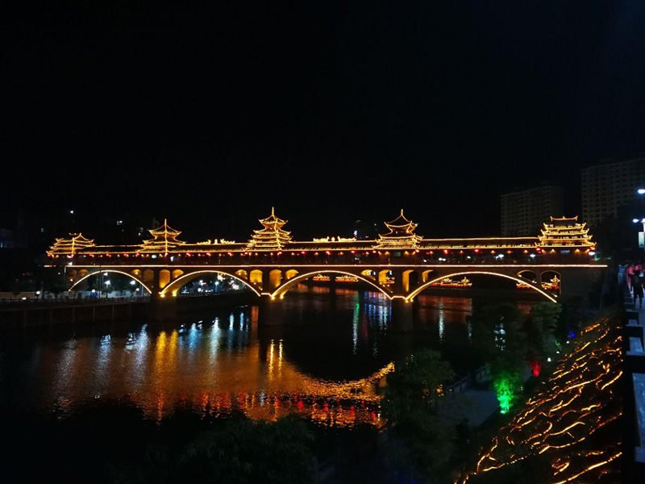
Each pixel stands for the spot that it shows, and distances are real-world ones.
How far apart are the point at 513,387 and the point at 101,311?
4829cm

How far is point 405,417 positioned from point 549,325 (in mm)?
17797

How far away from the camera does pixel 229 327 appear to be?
55375mm

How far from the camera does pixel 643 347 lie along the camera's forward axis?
10.8 meters

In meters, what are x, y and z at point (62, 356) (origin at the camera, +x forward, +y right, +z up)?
(37.91, -18.51, -8.18)

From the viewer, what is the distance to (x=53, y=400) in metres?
27.1

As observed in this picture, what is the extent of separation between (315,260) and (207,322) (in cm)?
1444

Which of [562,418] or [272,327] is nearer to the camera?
[562,418]

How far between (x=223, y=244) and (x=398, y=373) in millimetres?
47373

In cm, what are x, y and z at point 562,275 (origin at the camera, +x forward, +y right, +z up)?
(4312, 1942, -271)

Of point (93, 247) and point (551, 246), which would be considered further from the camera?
point (93, 247)

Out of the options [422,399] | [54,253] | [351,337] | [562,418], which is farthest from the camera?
[54,253]

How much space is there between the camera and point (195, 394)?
28.7 meters

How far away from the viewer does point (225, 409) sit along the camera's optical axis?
85.8 ft

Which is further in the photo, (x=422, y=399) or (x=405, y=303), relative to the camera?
(x=405, y=303)

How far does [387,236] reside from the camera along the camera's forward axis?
172ft

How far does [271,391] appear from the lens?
1161 inches

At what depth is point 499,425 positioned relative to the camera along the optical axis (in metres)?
16.5

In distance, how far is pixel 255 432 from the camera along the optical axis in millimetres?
9070

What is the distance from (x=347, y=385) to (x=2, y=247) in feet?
222

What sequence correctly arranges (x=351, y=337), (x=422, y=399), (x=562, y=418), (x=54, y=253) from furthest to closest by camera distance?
(x=54, y=253) → (x=351, y=337) → (x=422, y=399) → (x=562, y=418)

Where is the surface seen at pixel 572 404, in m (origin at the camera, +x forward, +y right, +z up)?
(10.63, 4.98, -3.24)

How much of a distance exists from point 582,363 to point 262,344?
33650mm
